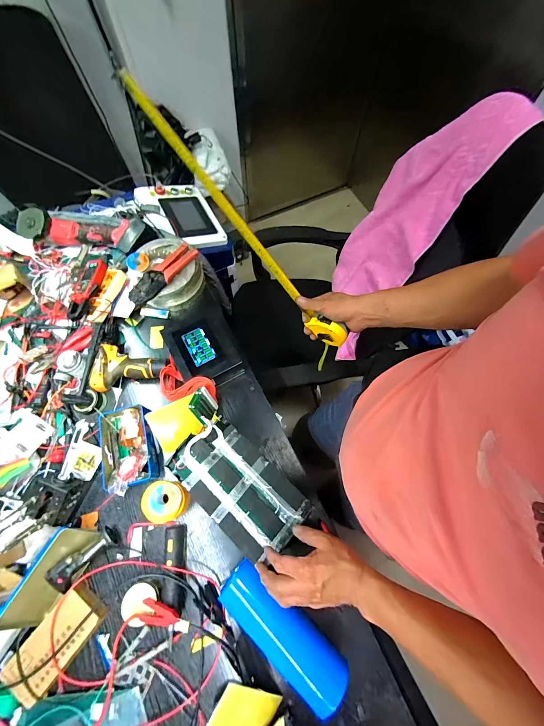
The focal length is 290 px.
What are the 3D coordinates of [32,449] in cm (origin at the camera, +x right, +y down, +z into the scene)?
(-54.9, 19.8, 65.5)

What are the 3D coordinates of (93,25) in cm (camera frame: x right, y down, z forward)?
(-71.9, -136.0, 115.1)

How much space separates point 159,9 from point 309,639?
6.429ft

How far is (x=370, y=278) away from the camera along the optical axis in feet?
3.175

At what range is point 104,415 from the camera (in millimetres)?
665

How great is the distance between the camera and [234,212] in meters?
0.490

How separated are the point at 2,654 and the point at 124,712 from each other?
24.6 cm

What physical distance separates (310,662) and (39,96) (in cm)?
201.7

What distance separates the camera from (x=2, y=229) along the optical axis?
0.875m

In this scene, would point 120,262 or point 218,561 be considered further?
point 120,262

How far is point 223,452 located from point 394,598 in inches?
13.97

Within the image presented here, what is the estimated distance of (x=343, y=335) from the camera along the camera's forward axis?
0.601 m

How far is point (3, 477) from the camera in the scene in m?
0.656

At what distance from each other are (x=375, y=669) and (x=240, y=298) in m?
1.137

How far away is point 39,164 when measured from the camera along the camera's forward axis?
124.6 cm

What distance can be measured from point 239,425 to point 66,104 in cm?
156.3

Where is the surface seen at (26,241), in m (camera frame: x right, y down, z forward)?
(-0.770, -0.381, 0.898)

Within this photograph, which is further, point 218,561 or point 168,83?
point 168,83

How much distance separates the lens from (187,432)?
0.697 metres

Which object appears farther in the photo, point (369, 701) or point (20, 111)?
point (20, 111)

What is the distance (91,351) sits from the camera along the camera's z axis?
706 mm

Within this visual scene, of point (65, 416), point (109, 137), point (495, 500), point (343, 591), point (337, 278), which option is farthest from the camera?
point (109, 137)

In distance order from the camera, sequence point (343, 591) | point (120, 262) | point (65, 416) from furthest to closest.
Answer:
point (120, 262) > point (65, 416) > point (343, 591)
